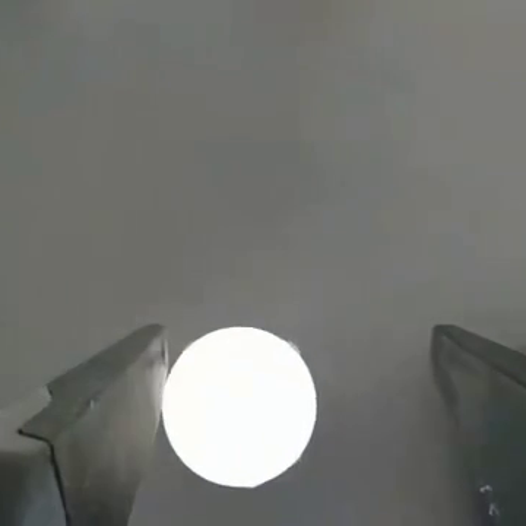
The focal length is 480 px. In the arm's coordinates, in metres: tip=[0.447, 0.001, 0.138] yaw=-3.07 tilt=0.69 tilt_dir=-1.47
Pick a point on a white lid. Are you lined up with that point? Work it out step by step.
White lid: pixel (240, 405)
Going straight down, the gripper lands at: (293, 362)
Gap right in the picture ≈ -0.015 m
Gap up in the picture ≈ -0.012 m
Picture right, in the arm's axes = (cos(yaw), sin(yaw)) = (cos(-3.07), sin(-3.07)) = (-0.997, -0.072)
Picture up, in the arm's axes = (-sin(yaw), cos(yaw)) = (0.072, -0.997)
Move = gap right · picture right + gap up · picture up = -0.015 · (-0.997, -0.072) + (-0.012) · (0.072, -0.997) = (0.014, 0.013) m
New position = tip + move = (0.447, 0.001) + (0.014, 0.013) = (0.461, 0.014) m
Length of the move = √(0.014² + 0.013²) = 0.019 m
Lined up (within 0.02 m)? 0.019 < 0.02, so yes
